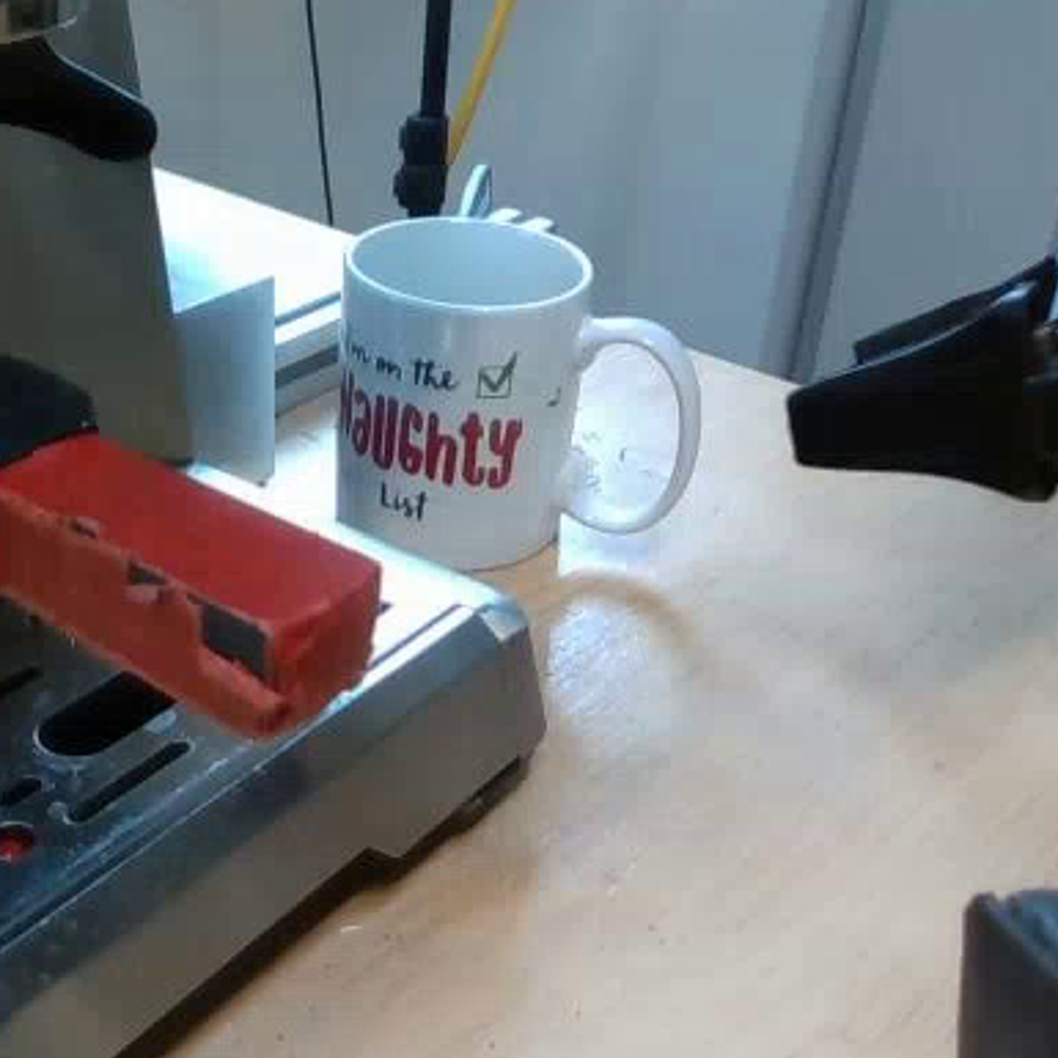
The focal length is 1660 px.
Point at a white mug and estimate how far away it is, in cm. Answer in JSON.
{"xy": [465, 388], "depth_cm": 52.0}
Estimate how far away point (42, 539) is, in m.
0.189
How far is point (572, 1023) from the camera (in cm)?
39.1
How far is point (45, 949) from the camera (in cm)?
33.5
